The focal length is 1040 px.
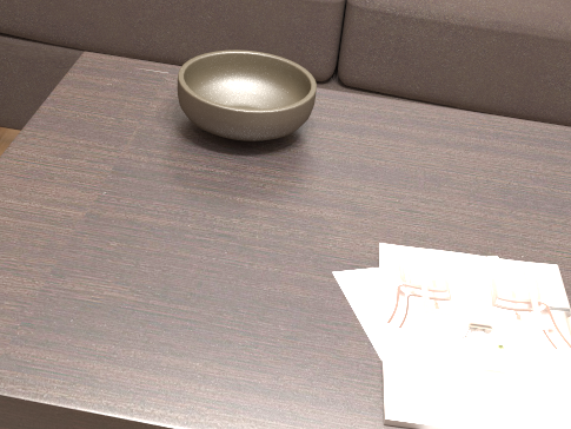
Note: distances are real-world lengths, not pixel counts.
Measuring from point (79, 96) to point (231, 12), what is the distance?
28.2 inches

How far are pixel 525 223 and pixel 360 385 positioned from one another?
0.45 meters

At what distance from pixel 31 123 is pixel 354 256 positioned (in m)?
0.56

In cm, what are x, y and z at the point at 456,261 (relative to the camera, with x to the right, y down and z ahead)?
(23, 6, 140)

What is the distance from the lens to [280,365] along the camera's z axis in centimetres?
120

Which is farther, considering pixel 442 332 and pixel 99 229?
pixel 99 229

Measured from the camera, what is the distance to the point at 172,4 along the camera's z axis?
234 cm

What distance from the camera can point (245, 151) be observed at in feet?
5.25

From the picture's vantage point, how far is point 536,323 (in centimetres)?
131

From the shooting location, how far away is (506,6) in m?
2.28

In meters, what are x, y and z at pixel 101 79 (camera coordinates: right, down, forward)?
(-0.31, -0.23, 1.76)

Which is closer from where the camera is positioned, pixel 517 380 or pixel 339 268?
pixel 517 380

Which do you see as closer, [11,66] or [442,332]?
[442,332]

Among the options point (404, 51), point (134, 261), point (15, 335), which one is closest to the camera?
point (15, 335)

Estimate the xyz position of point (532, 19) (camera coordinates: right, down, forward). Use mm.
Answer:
(537, -423, 2256)

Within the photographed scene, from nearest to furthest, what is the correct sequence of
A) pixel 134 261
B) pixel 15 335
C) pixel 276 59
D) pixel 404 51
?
pixel 15 335
pixel 134 261
pixel 276 59
pixel 404 51

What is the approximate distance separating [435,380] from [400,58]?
1258 millimetres

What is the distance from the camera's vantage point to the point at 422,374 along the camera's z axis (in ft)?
3.96

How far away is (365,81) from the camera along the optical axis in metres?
2.38

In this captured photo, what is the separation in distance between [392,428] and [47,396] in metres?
0.37

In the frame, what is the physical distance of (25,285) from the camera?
127 centimetres

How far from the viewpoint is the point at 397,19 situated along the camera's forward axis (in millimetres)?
2289

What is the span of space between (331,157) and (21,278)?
54 centimetres
